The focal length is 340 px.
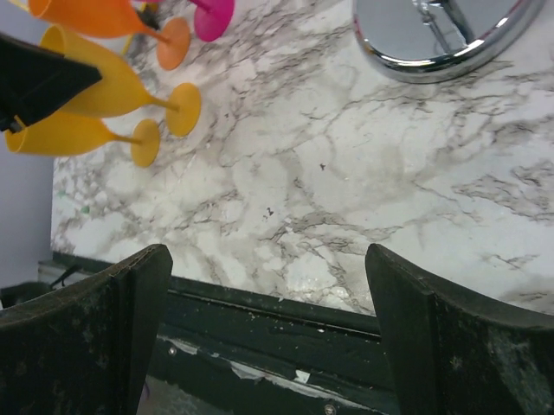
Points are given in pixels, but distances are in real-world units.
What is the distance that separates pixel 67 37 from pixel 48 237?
591 millimetres

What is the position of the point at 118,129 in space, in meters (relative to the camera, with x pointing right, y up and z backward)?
(-0.273, 0.137, -0.570)

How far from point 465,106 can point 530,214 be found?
0.096 metres

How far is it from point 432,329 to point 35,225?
0.870 meters

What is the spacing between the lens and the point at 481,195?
26.0 centimetres

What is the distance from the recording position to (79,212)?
2.116 ft

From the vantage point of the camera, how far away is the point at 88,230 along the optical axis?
62.3cm

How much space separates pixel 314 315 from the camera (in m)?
0.342

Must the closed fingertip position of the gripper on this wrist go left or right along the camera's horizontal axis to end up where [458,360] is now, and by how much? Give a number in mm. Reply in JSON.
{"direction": "right", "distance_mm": 44}

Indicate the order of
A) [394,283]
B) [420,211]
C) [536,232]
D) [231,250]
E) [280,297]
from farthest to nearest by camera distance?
[231,250] > [280,297] > [420,211] > [536,232] > [394,283]

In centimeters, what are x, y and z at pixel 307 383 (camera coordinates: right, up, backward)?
(2.9, -17.7, -34.3)

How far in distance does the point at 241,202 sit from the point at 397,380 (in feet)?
1.023

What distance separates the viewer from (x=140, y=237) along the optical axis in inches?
20.58

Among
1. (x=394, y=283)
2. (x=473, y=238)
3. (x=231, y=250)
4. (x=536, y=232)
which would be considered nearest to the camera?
(x=394, y=283)

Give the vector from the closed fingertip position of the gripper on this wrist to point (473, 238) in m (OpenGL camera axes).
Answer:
(0.157, -0.002, -0.113)

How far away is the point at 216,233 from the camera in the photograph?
1.396ft

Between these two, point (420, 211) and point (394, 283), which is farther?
point (420, 211)

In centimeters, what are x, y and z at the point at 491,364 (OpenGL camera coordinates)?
(3.8, -2.8, -6.1)

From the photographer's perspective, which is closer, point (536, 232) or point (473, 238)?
point (536, 232)

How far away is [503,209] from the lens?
25.1cm

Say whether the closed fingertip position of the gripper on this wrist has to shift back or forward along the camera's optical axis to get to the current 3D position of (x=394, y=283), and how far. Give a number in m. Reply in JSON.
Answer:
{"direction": "back", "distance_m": 0.037}

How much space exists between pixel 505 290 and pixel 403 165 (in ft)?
0.408

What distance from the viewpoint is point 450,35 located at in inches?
10.16

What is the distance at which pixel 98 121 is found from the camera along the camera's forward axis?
44.3cm

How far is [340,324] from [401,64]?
241 millimetres

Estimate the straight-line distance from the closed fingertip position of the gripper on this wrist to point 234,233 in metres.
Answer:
0.264

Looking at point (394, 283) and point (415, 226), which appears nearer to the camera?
point (394, 283)
